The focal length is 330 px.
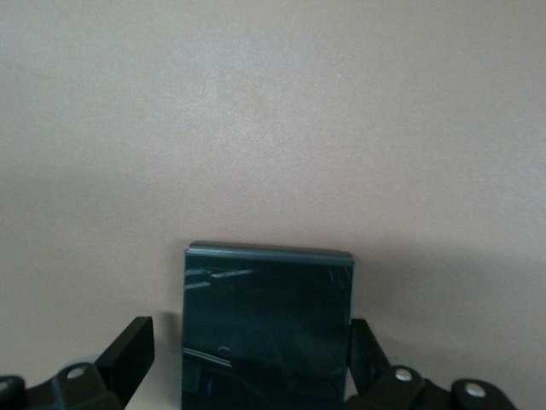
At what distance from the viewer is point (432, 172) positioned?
0.15 metres

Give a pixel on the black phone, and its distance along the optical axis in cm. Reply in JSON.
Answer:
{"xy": [266, 329], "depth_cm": 14.3}

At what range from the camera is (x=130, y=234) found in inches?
6.36

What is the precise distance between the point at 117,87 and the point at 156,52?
0.03m

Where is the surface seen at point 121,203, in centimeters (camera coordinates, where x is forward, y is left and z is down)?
(16.1, 7.5, -0.1)

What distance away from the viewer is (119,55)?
158 millimetres

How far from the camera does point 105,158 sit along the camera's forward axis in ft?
0.53

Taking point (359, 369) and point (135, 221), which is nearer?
point (359, 369)

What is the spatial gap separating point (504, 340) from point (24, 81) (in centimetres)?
26.1

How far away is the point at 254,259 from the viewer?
0.464ft

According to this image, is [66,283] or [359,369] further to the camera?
[66,283]

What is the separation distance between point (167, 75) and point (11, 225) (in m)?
0.11

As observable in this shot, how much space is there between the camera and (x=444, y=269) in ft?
0.49

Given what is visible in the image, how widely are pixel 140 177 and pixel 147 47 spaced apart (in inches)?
2.45

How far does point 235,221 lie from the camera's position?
0.16m

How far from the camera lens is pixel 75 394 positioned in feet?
0.32

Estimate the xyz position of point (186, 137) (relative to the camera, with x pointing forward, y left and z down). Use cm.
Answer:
(15.7, 4.2, -3.3)
